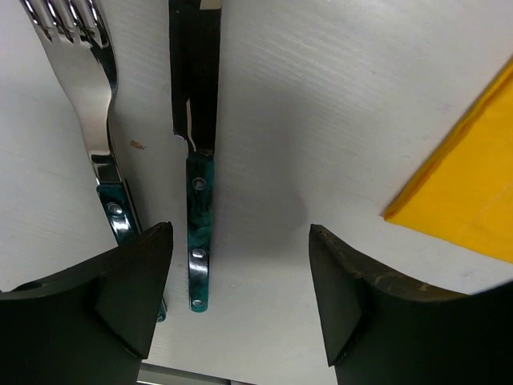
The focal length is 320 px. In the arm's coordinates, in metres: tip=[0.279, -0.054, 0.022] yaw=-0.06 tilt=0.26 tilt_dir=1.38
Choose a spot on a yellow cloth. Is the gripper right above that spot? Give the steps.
Yellow cloth: pixel (457, 200)
Where the gripper would land: (239, 215)
Error right in the image ≈ 0.105 m
Error up in the image ≈ 0.011 m
Image right, in the arm's axes = (cos(yaw), sin(yaw)) = (cos(-0.06), sin(-0.06)) = (0.998, -0.060)
Image up, in the arm's axes = (-sin(yaw), cos(yaw)) = (0.060, 0.998)
Move = error right × image right + error up × image up = 0.105 × (0.998, -0.060) + 0.011 × (0.060, 0.998) = (0.105, 0.005) m
New position = tip + move = (0.279, -0.054) + (0.105, 0.005) = (0.384, -0.049) m
Length of the move = √(0.105² + 0.005²) = 0.105 m
Lined up (within 0.02 m)? 0.105 ≥ 0.02, so no
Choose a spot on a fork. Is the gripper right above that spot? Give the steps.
Fork: pixel (70, 27)
Where the gripper would land: (239, 215)
Error right in the image ≈ -0.055 m
Error up in the image ≈ 0.086 m
Image right, in the arm's axes = (cos(yaw), sin(yaw)) = (cos(-0.06), sin(-0.06)) = (0.998, -0.060)
Image up, in the arm's axes = (-sin(yaw), cos(yaw)) = (0.060, 0.998)
Move = error right × image right + error up × image up = -0.055 × (0.998, -0.060) + 0.086 × (0.060, 0.998) = (-0.050, 0.089) m
New position = tip + move = (0.279, -0.054) + (-0.050, 0.089) = (0.229, 0.035) m
Length of the move = √((-0.050)² + 0.089²) = 0.102 m
Lined up (within 0.02 m)? 0.102 ≥ 0.02, so no
